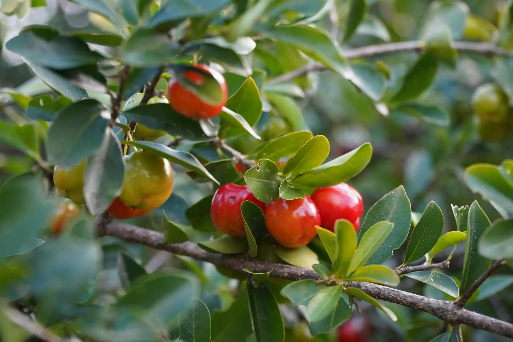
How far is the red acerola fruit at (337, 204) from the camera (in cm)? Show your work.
Edges: (311, 198), (362, 198)
Real size ≈ 2.0 cm
Size in the image = 362 - 311 = 51 px
Focal length ≈ 1390 px
Depth = focal length * real size / size in the image = 1390 * 2.0 / 51 = 54.5 cm
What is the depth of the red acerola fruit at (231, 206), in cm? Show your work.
Edges: (248, 188), (216, 229)
Real size ≈ 2.0 cm
Size in the image = sqrt((248 - 216)^2 + (229 - 188)^2) = 52 px
Depth = focal length * real size / size in the image = 1390 * 2.0 / 52 = 53.5 cm
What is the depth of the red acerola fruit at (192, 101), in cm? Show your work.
Edges: (167, 91), (227, 91)
Real size ≈ 2.2 cm
Size in the image = 227 - 167 = 60 px
Depth = focal length * real size / size in the image = 1390 * 2.2 / 60 = 51.0 cm
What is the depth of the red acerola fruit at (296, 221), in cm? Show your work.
Edges: (265, 220), (320, 220)
Real size ≈ 2.1 cm
Size in the image = 320 - 265 = 55 px
Depth = focal length * real size / size in the image = 1390 * 2.1 / 55 = 53.1 cm
